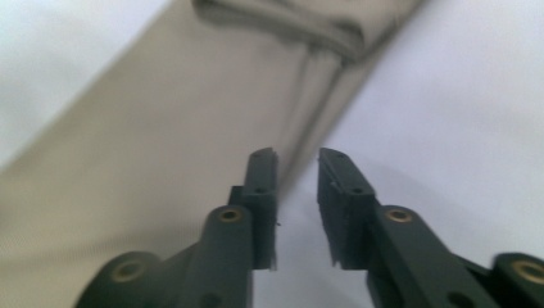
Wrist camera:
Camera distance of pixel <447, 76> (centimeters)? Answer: 14.8cm
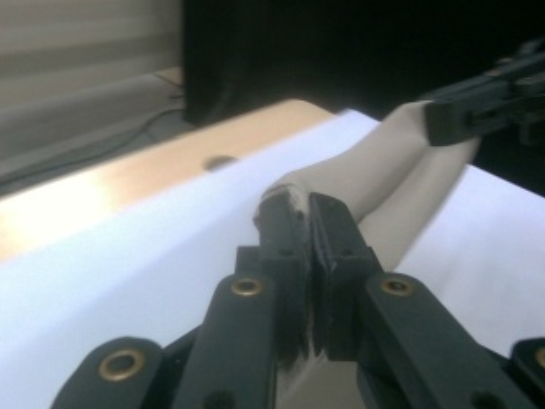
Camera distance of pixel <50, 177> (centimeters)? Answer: 139.0cm
